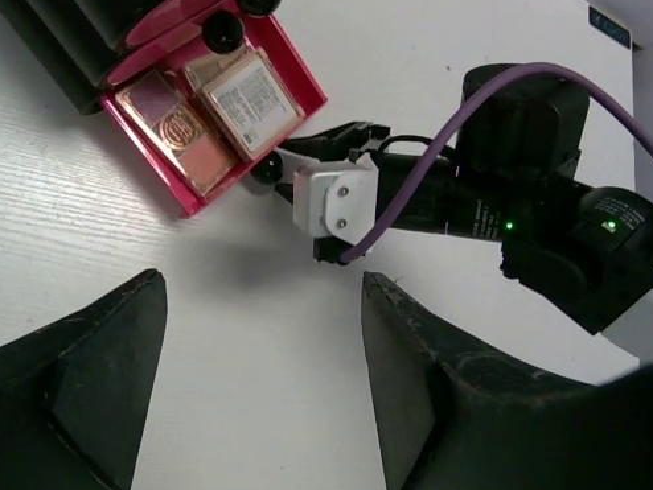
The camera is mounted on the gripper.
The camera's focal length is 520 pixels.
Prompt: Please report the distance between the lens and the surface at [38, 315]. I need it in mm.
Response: Looks like 358 millimetres.

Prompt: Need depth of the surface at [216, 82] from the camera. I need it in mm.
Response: It's 401 millimetres away.

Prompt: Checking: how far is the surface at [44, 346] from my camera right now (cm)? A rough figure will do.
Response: It's roughly 9 centimetres from the lens.

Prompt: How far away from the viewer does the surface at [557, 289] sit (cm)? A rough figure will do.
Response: The surface at [557, 289] sits about 32 centimetres away.

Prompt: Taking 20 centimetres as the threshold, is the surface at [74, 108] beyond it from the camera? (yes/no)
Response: yes

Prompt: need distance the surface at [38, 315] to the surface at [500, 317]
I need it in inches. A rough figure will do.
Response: Close to 19 inches.

